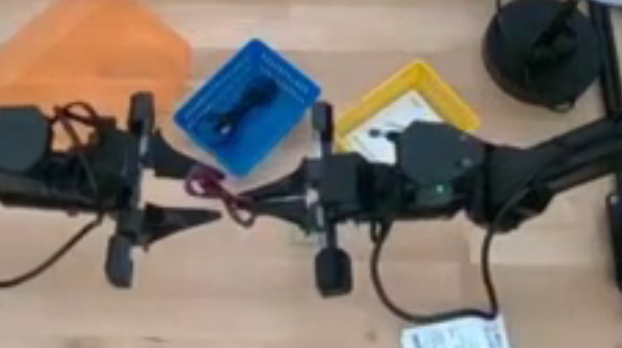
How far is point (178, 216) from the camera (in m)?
0.807
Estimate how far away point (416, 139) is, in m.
0.779
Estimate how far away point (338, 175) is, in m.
0.793
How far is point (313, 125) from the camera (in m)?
0.859
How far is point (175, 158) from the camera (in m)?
0.832
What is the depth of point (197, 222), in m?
0.821
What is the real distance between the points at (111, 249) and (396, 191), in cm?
27.2
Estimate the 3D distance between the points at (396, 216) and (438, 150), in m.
0.104
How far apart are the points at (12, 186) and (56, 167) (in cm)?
4.8
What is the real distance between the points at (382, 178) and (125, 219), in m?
0.246
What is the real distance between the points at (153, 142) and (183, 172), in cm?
4.2
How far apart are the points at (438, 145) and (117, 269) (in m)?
0.300
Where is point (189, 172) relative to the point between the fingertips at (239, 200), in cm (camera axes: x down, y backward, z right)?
-2.9, 3.0, -4.7
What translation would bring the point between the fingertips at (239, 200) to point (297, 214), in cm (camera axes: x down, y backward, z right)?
1.1, 2.7, 5.6
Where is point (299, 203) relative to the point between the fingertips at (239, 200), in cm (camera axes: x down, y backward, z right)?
0.0, 2.8, 5.9
